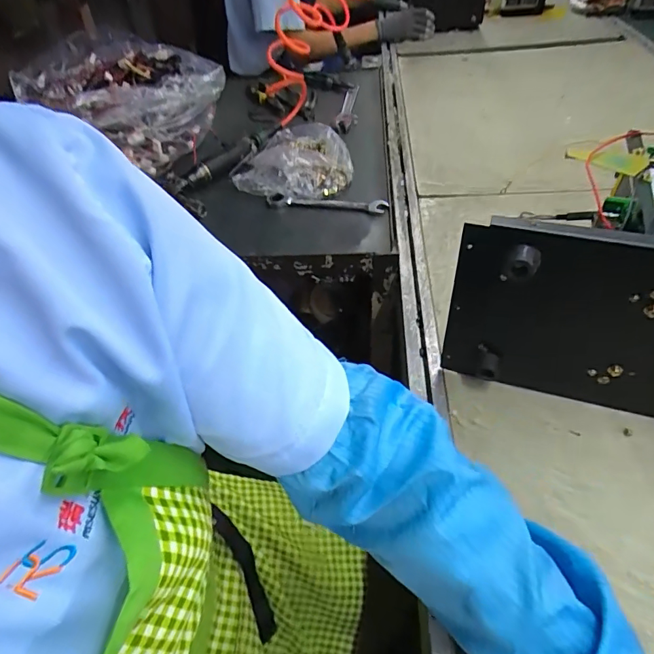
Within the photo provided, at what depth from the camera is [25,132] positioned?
167 mm

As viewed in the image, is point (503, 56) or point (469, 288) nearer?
point (469, 288)

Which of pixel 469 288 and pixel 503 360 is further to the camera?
pixel 503 360

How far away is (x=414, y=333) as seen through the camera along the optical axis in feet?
1.85

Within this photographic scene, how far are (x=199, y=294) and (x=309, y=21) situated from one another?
1.29m

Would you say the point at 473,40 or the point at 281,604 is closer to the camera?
the point at 281,604

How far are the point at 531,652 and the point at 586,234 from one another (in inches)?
11.25

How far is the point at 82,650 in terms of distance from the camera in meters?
0.19

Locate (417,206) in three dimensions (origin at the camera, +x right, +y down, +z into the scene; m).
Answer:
(0.153, -0.204, 0.764)

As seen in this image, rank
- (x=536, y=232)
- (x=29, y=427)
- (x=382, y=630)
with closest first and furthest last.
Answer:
(x=29, y=427) < (x=536, y=232) < (x=382, y=630)

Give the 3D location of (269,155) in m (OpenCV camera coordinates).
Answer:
(-0.106, -0.316, 0.830)

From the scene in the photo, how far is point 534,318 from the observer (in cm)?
42.1

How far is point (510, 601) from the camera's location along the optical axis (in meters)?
0.26

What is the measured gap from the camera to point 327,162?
0.79 metres

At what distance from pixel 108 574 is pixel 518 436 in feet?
1.28

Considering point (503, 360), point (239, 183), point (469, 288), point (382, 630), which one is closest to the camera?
point (469, 288)

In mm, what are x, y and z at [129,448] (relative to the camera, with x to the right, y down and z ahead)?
(-81, 50, 184)

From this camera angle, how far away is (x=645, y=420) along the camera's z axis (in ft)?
1.49

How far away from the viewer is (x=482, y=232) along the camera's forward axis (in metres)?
0.37

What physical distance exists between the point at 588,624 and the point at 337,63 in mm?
1466

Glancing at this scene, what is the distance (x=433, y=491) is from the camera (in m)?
0.28

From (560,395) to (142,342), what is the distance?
1.459ft

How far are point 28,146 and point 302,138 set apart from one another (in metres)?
0.79
